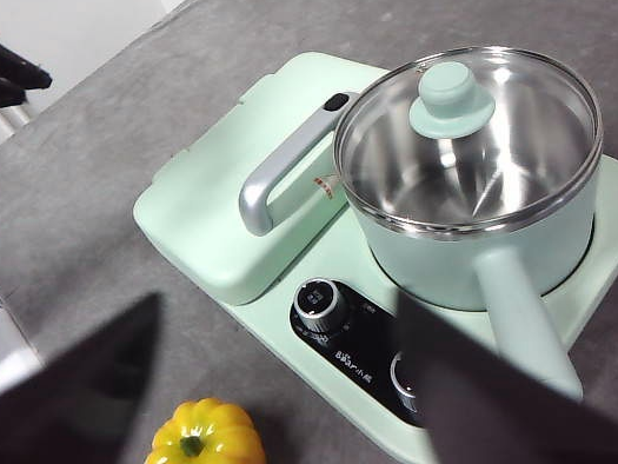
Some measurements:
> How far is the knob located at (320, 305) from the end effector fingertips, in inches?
9.9 inches from the fingertips.
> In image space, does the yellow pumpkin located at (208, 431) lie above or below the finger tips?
In the image, the yellow pumpkin located at (208, 431) is below the finger tips.
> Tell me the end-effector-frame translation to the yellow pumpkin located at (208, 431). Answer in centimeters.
You'd move 4.4 centimeters left, 21.3 centimeters down and 16.7 centimeters forward.
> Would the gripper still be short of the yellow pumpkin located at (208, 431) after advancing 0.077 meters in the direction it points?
yes
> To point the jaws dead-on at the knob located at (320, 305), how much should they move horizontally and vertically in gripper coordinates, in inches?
In the tool frame, pointing the fingers straight at the knob located at (320, 305) calls for a shift of 1.2 inches right and 5.5 inches down.
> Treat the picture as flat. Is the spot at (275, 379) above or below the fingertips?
In the picture, the spot at (275, 379) is below the fingertips.
